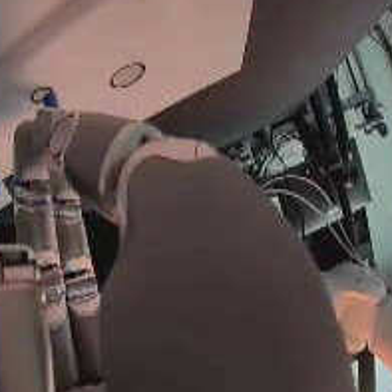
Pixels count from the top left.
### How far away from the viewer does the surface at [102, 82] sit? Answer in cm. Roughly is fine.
I'd estimate 14 centimeters.

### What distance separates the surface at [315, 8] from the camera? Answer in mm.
Close to 195 millimeters.

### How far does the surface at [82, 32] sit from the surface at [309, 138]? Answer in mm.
665 millimeters or so.

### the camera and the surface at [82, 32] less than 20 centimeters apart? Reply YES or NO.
YES.

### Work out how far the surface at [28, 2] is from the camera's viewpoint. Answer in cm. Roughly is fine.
Around 7 centimeters.

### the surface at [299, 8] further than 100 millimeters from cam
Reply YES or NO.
YES.

